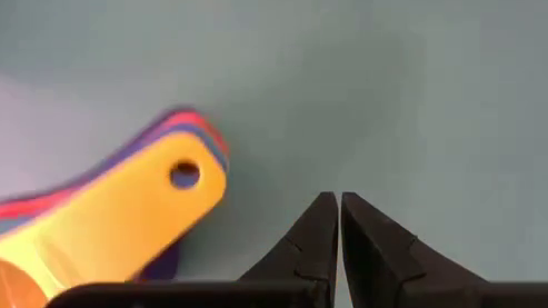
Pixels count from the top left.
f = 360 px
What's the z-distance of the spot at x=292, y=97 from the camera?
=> 0.171 m
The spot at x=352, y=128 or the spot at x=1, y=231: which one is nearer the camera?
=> The spot at x=1, y=231
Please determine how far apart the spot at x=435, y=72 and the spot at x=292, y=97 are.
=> 0.066 m
